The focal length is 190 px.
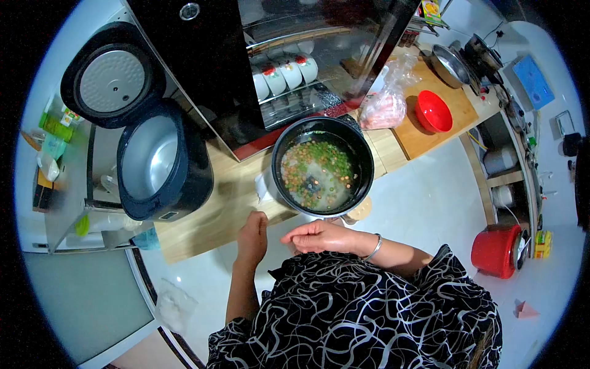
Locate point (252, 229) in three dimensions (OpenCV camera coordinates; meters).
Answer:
(-0.093, 0.079, 0.326)

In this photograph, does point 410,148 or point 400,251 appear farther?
point 410,148

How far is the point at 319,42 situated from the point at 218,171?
539 millimetres

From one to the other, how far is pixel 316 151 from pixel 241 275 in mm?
371

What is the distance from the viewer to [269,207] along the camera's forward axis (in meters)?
0.53

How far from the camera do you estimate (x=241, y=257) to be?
333 mm

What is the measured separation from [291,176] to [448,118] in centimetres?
71.6

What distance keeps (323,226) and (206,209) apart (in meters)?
0.40

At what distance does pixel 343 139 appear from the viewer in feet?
1.67

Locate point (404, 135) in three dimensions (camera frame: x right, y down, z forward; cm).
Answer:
(35.7, -17.5, 58.4)

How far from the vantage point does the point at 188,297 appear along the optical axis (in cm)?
109.3

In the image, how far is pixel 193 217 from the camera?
51.9 centimetres

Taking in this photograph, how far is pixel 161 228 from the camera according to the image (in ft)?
1.67

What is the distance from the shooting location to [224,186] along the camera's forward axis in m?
0.54

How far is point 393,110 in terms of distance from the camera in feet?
1.77

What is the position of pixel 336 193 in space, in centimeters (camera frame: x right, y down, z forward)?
(9.0, 2.3, 51.5)

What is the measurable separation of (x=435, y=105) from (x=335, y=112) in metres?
0.44

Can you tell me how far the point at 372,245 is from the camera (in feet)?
0.98

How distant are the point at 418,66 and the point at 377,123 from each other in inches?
25.45
